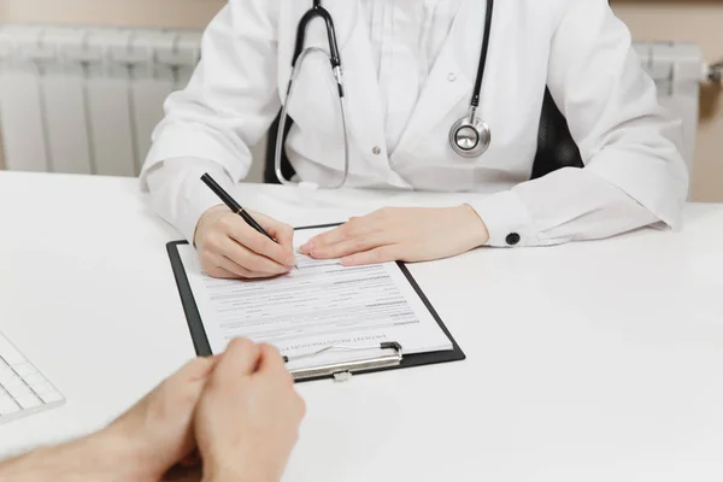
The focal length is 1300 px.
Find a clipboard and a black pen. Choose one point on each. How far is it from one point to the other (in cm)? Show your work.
Clipboard: at (321, 371), depth ≈ 103.8 cm
Black pen: at (235, 206), depth ≈ 122.9 cm
Difference across the image ≈ 16.2 cm
Depth difference = 122.9 − 103.8 = 19.1 cm
Distance = √(difference across the image² + depth difference²) = √(16.2² + 19.1²) = 25.0 cm
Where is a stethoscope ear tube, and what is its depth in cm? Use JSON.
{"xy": [286, 119], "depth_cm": 151.0}
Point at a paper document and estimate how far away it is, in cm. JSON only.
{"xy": [316, 309], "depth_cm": 113.3}
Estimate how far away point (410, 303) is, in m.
1.147
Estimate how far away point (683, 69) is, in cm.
175.6
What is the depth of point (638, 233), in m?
1.312
